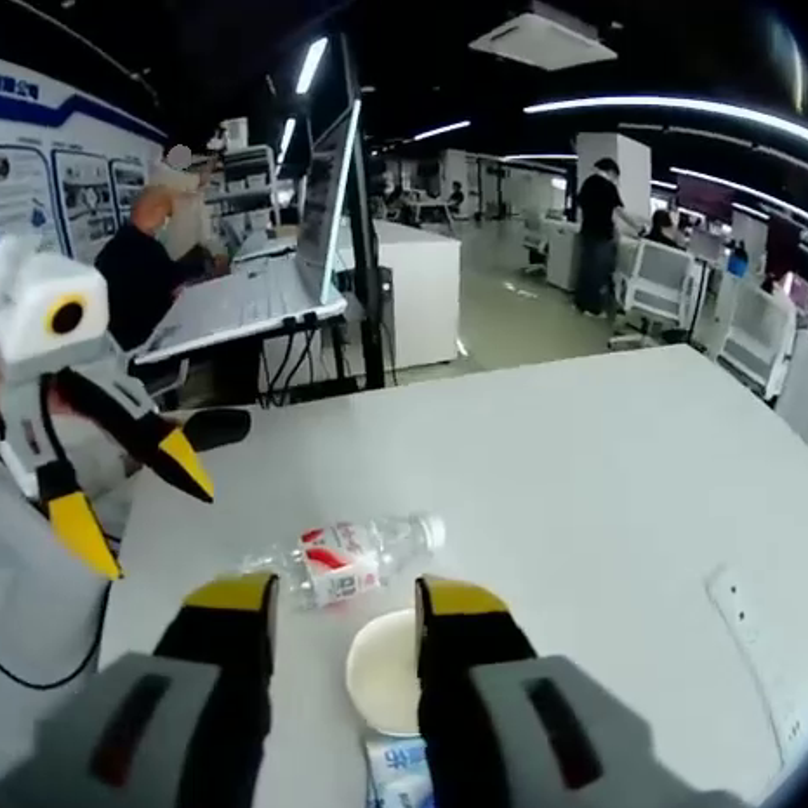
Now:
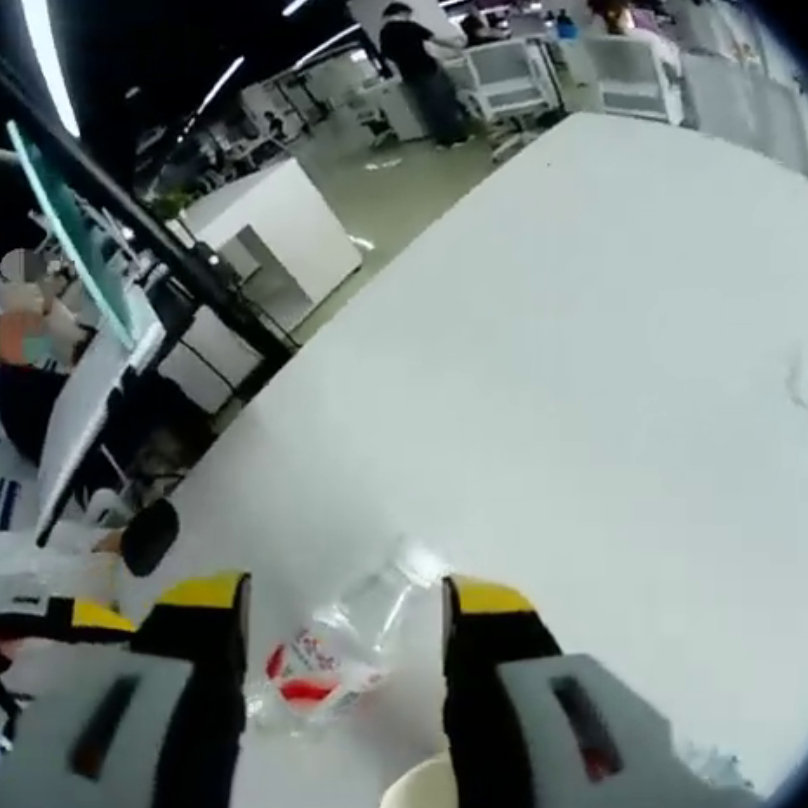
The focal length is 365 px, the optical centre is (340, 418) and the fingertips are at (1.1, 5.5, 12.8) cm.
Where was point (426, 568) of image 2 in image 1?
[437, 535]
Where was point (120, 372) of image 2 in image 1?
[302, 311]
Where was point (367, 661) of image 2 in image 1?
[378, 562]
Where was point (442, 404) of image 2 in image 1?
[478, 470]
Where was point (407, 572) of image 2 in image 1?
[426, 529]
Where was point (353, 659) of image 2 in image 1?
[372, 554]
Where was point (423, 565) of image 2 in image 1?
[437, 531]
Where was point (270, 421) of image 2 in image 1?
[358, 415]
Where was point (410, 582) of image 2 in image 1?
[425, 538]
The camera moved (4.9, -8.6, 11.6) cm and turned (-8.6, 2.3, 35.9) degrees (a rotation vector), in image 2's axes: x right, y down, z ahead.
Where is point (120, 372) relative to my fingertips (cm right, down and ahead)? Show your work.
Same point in image 1: (302, 311)
Lens distortion: too large to triangulate
Depth by eye: about 26.8 cm
Right of the camera: about -18.7 cm
Down from the camera: about -3.9 cm
From the fingertips = (right, down, depth) - fingertips = (-18.7, -3.9, 26.8) - (1.1, 5.5, 12.8) = (-19.8, -9.4, 14.0) cm
Between the fingers? no
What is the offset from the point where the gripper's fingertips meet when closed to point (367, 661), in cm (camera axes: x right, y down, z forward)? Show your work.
Same point in image 1: (378, 562)
Lens distortion: too large to triangulate
Depth by eye: about 15.4 cm
Right of the camera: about 1.4 cm
Down from the camera: about 12.2 cm
From the fingertips = (right, down, depth) - fingertips = (1.4, 12.2, 15.4) - (1.1, 5.5, 12.8) = (0.3, 6.7, 2.6) cm
Between the fingers? no
